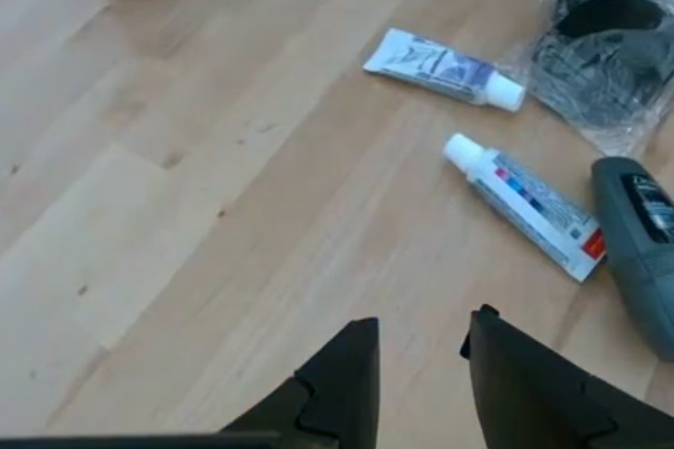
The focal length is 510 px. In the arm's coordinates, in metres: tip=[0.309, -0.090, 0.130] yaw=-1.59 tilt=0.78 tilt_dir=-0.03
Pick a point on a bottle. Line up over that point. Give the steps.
Bottle: at (668, 259)
Where the gripper would land: (392, 404)
Error right in the picture: about 0.114 m
Error up in the picture: about 0.052 m
Picture right, in the arm's axes = (cos(yaw), sin(yaw)) = (cos(-1.59), sin(-1.59)) = (-0.019, -1.000)
Picture up, in the arm's axes = (-sin(yaw), cos(yaw)) = (1.000, -0.019)
Move = error right * picture right + error up * picture up = 0.114 * (-0.019, -1.000) + 0.052 * (1.000, -0.019) = (0.050, -0.115) m
Target = tip + move = (0.309, -0.090) + (0.050, -0.115) = (0.359, -0.205) m
Distance to move = sqrt(0.050^2 + (-0.115)^2) = 0.125 m
Lined up before the move (within 0.02 m)? 0.125 >= 0.02, so no
